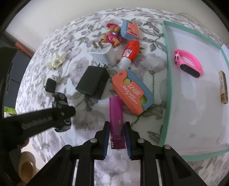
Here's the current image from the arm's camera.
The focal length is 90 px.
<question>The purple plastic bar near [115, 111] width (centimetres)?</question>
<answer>1.9 cm.</answer>
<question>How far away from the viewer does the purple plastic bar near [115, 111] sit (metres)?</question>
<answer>0.126 m.</answer>
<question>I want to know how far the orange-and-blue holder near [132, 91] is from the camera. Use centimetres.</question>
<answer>12.2 cm.</answer>
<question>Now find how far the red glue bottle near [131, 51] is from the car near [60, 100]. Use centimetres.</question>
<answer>15.4 cm.</answer>
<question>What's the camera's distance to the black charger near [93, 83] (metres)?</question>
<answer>0.133 m.</answer>
